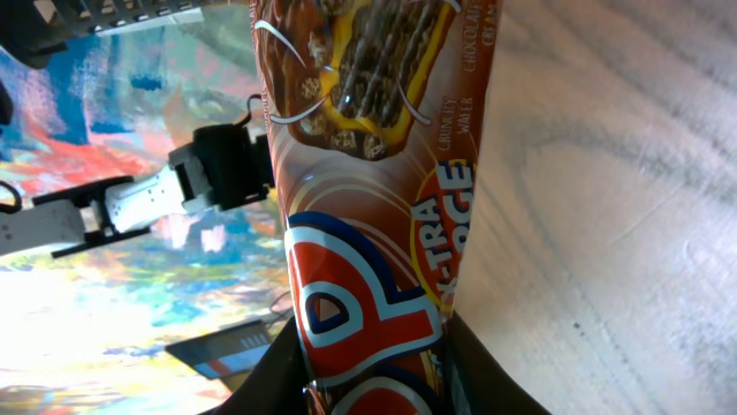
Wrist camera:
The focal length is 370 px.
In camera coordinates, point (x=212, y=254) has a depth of one hundred forty-three centimetres.
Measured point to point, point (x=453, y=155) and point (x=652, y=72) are seven centimetres apart.
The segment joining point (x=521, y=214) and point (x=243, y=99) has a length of ninety-eight centimetres.
